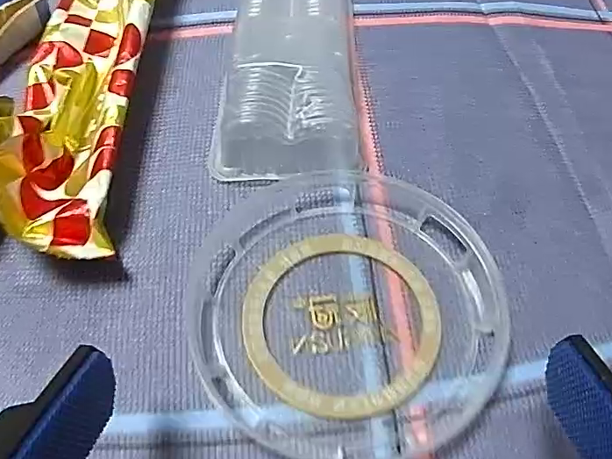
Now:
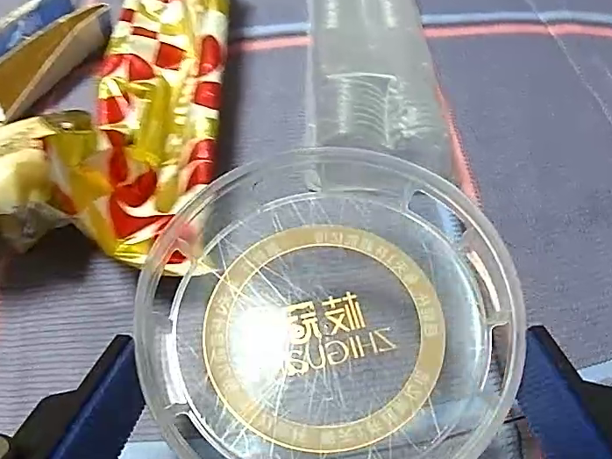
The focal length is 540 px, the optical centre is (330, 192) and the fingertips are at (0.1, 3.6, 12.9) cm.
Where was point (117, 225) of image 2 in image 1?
[26, 208]
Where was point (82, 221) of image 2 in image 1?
out of view
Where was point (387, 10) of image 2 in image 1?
[313, 0]
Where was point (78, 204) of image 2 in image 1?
out of view
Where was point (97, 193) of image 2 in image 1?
[11, 177]
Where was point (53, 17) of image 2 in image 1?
out of view
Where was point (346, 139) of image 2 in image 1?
[247, 128]
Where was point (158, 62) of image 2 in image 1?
[87, 49]
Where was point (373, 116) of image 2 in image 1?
[277, 106]
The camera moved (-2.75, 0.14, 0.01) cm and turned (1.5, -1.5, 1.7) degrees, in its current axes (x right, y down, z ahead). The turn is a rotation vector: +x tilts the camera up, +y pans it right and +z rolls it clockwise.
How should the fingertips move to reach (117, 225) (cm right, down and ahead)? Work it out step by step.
Same point in image 1: (26, 208)
Lens distortion: too large to triangulate
Depth by eye ~ 15.4 cm
Right of the camera ~ -6.4 cm
Down from the camera ~ 1.0 cm
Offset = (right, down, depth) - fingertips = (-6.4, 1.0, 15.4) - (0.1, 3.6, 12.9) = (-6.5, -2.6, 2.5) cm
Between the fingers? no
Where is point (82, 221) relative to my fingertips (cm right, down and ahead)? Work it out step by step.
Same point in image 1: out of view, so can't triangulate
Depth by eye ~ 13.9 cm
Right of the camera ~ -6.9 cm
Down from the camera ~ 0.8 cm
Offset = (right, down, depth) - fingertips = (-6.9, 0.8, 13.9) - (0.1, 3.6, 12.9) = (-7.0, -2.8, 1.0) cm
Between the fingers? no
